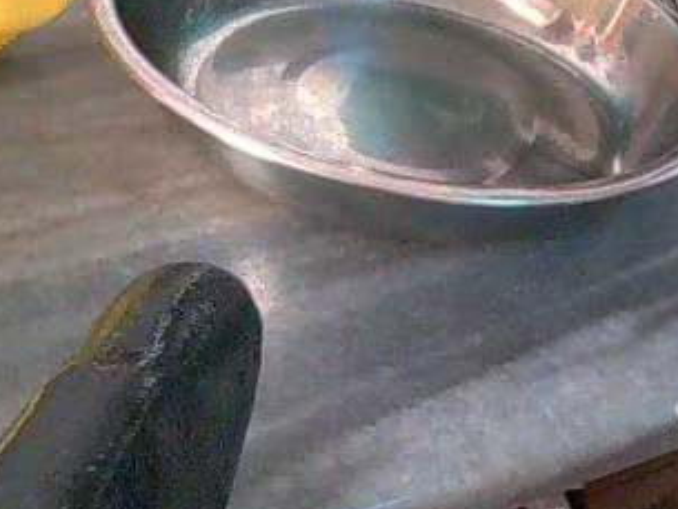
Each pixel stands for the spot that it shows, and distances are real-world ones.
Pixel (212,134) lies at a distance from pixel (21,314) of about 5 centimeters.
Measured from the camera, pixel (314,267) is 20 centimeters away.
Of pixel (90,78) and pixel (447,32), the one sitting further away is pixel (447,32).
